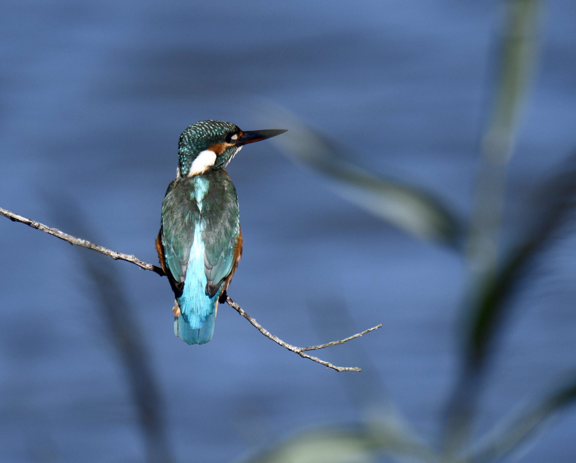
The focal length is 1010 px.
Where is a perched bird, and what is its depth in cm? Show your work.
Position in the image: (203, 226)
Endpoints: (189, 343), (215, 120)
Apparent size = √((215 - 189)² + (343 - 120)²) = 225 px
Real size ≈ 15.4 cm
Distance = focal length × real size / apparent size = 1010 × 15.4 / 225 = 69.1 cm
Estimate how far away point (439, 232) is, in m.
0.451
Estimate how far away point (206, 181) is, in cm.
72.3
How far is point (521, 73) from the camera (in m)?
0.421
